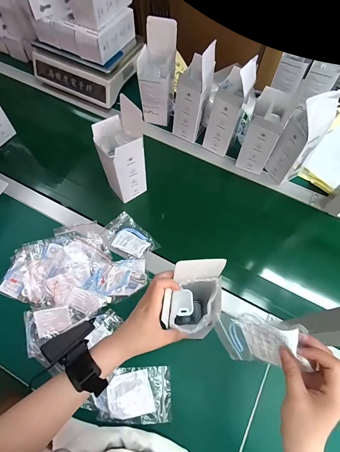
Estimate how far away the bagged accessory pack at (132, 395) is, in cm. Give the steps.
Endpoints: (93, 398), (171, 398)
Actual size ≈ 14.2 cm
Size in the image = 171 − 93 = 78 px
Focal length ≈ 260 px
Distance from the camera = focal length × actual size ÷ size in the image = 260 × 14.2 ÷ 78 = 47.3 cm
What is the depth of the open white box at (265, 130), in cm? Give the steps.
Endpoints: (299, 85), (252, 173)
Actual size ≈ 24.2 cm
Size in the image = √((299 − 252)² + (173 − 85)²) = 100 px
Distance from the camera = focal length × actual size ÷ size in the image = 260 × 24.2 ÷ 100 = 62.9 cm
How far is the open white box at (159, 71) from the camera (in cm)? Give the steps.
Endpoints: (158, 16), (152, 124)
Actual size ≈ 27.4 cm
Size in the image = √((158 − 152)² + (124 − 16)²) = 108 px
Distance from the camera = focal length × actual size ÷ size in the image = 260 × 27.4 ÷ 108 = 66.0 cm
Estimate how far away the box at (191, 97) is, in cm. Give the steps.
Endpoints: (215, 40), (189, 142)
Actual size ≈ 26.5 cm
Size in the image = √((215 − 189)² + (142 − 40)²) = 105 px
Distance from the camera = focal length × actual size ÷ size in the image = 260 × 26.5 ÷ 105 = 65.6 cm
